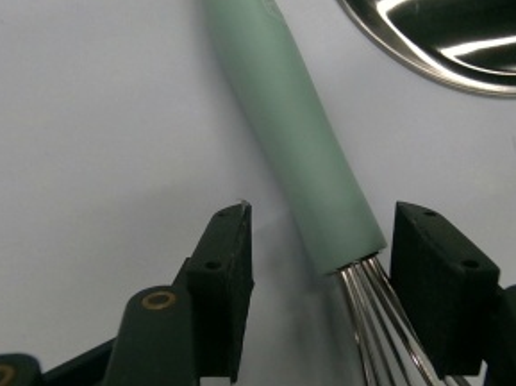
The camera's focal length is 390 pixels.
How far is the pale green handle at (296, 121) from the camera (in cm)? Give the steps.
True size ≈ 2.2 cm
Endpoints: (260, 138), (321, 110)
Size in pixels = √((321 − 260)² + (138 − 110)²) = 67 px
Distance = focal length × true size ÷ size in pixels = 390 × 2.2 ÷ 67 = 12.8 cm
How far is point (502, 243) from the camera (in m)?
0.14
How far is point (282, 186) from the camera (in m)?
0.13
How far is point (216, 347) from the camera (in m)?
0.07
